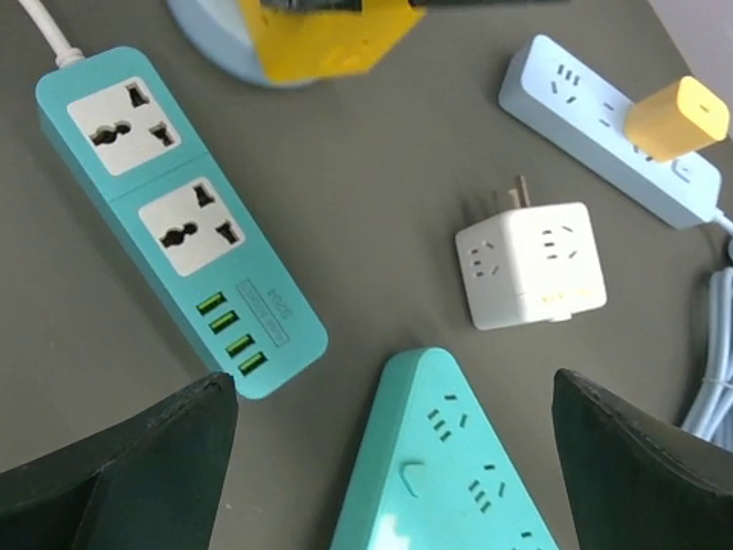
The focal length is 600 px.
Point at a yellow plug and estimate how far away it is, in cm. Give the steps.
Location: (677, 121)
Endpoints: (660, 91), (692, 150)
Size in the image = sqrt((692 - 660)^2 + (150 - 91)^2) = 67 px
Physical size: about 4.2 cm
Distance from the camera = focal length * physical size / size in the image = 600 * 4.2 / 67 = 37.6 cm
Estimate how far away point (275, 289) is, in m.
0.267
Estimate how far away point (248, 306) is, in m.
0.261
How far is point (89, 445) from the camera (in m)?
0.096
